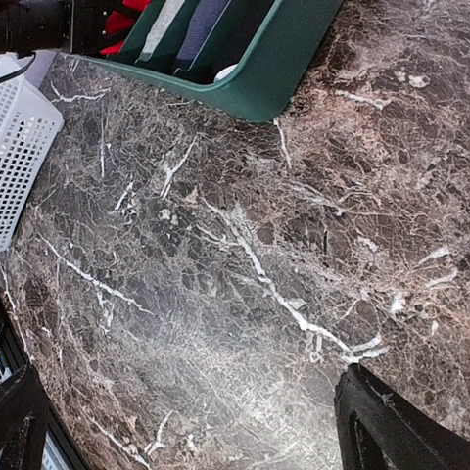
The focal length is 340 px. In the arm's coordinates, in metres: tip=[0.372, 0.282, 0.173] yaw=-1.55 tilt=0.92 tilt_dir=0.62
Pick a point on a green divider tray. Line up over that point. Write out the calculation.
Green divider tray: at (256, 92)
Going straight down, the gripper lands at: (324, 353)
Error right in the image ≈ -0.011 m
Error up in the image ≈ 0.179 m
Image right, in the arm's axes = (cos(yaw), sin(yaw)) = (cos(-1.55), sin(-1.55)) = (0.021, -1.000)
Image up, in the arm's axes = (-sin(yaw), cos(yaw)) = (1.000, 0.021)
Move = error right × image right + error up × image up = -0.011 × (0.021, -1.000) + 0.179 × (1.000, 0.021) = (0.179, 0.015) m
Target = tip + move = (0.372, 0.282) + (0.179, 0.015) = (0.551, 0.297) m
Length of the move = √(0.179² + 0.015²) = 0.180 m
Lined up to begin with (within 0.02 m)? 0.180 ≥ 0.02, so no
